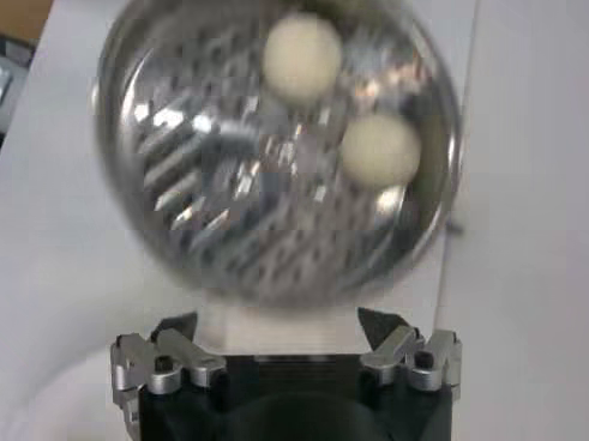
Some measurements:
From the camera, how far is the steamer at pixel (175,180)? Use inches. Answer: 13.7 in
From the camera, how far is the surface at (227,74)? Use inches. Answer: 14.7 in
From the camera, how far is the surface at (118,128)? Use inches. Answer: 12.9 in
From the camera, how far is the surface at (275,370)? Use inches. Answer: 6.1 in
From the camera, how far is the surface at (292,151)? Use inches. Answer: 15.1 in
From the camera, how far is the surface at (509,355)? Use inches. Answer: 22.0 in
